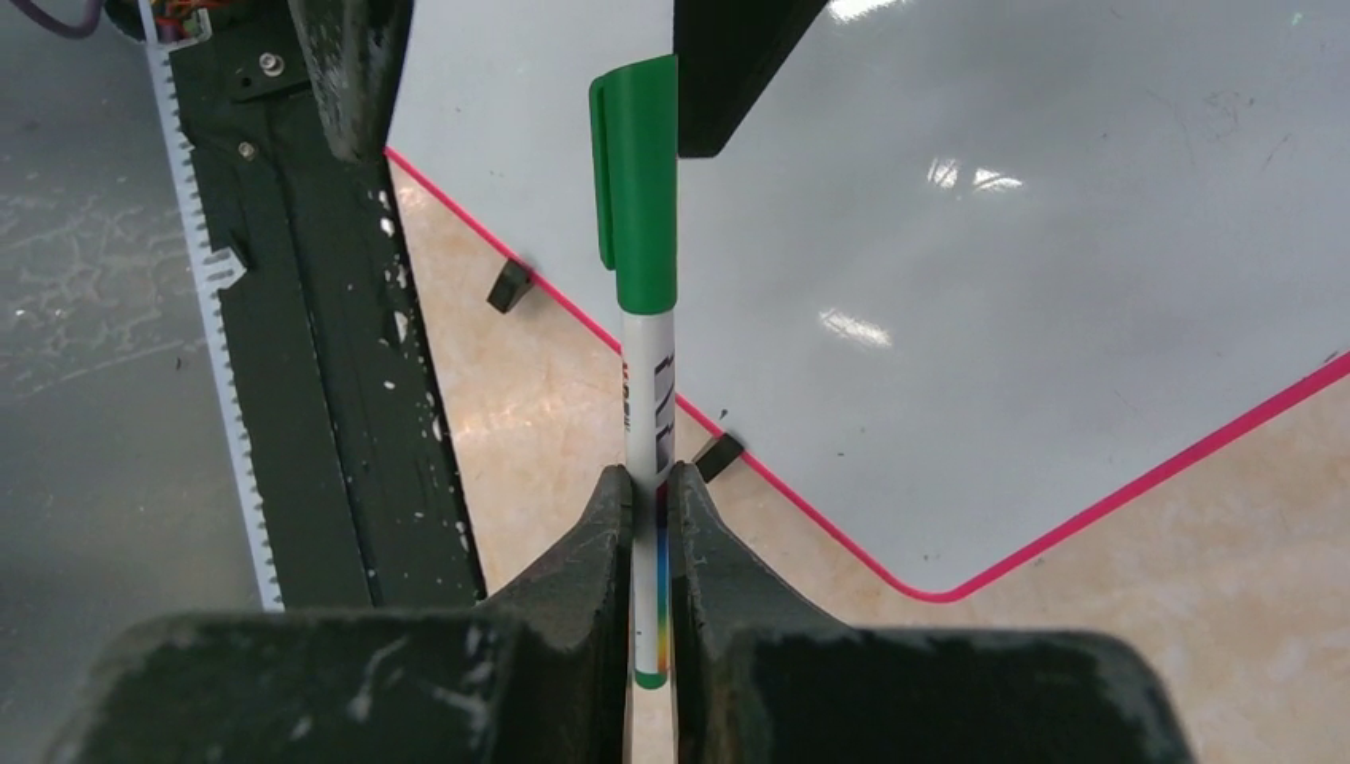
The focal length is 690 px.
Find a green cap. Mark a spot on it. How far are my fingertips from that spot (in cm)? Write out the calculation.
Where the fingertips would meet: pixel (657, 482), depth ≈ 14.9 cm
Green cap: pixel (634, 94), depth ≈ 10.4 cm
Forward = object depth − fingertip depth = 10.4 − 14.9 = -4.5 cm
Right of the fingertips ≈ -0.2 cm
Down from the fingertips ≈ -6.5 cm
Total distance = √(forward² + right² + down²) = √((-4.5)² + (-0.2)² + (-6.5)²) = 7.9 cm
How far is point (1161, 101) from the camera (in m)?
0.20
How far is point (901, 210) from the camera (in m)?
0.25
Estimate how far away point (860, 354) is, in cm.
29.3
